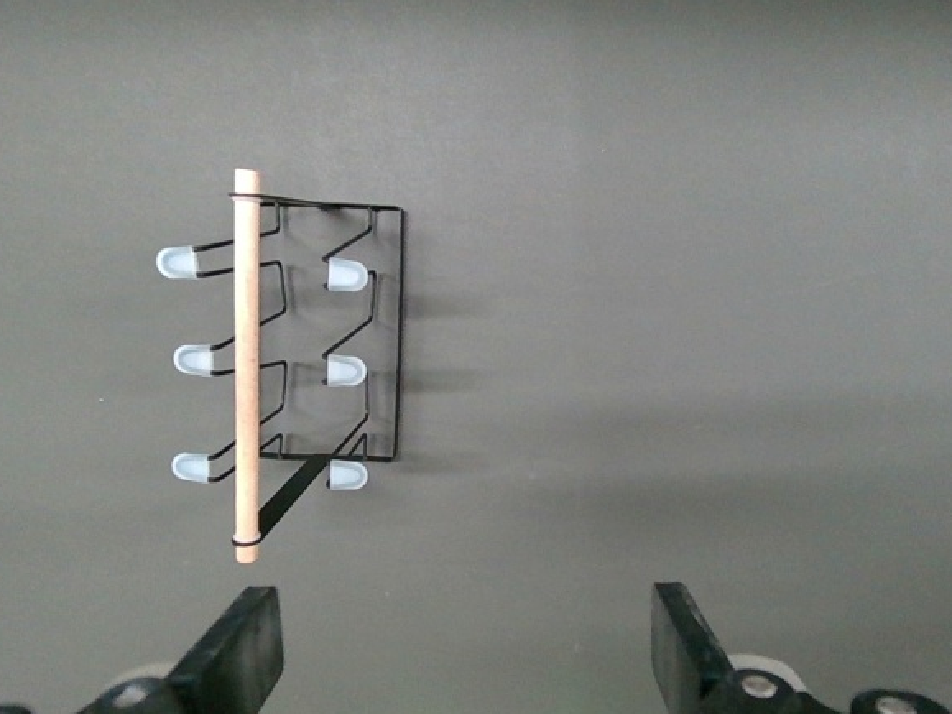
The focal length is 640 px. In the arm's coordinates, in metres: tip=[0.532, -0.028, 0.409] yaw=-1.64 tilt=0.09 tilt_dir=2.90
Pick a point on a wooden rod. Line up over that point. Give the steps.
Wooden rod: pixel (245, 185)
Where the gripper would land: (504, 372)
Gap right in the picture: about -0.145 m
Gap up in the picture: about 0.142 m
Picture right, in the arm's axes = (cos(yaw), sin(yaw)) = (cos(-1.64), sin(-1.64)) = (-0.069, -0.998)
Picture up, in the arm's axes = (-sin(yaw), cos(yaw)) = (0.998, -0.069)
Move = gap right * picture right + gap up * picture up = -0.145 * (-0.069, -0.998) + 0.142 * (0.998, -0.069) = (0.152, 0.135) m
Target = tip + move = (0.532, -0.028) + (0.152, 0.135) = (0.684, 0.107) m
Distance to move = sqrt(0.152^2 + 0.135^2) = 0.203 m
Lined up already (within 0.02 m)? 0.203 >= 0.02, so no
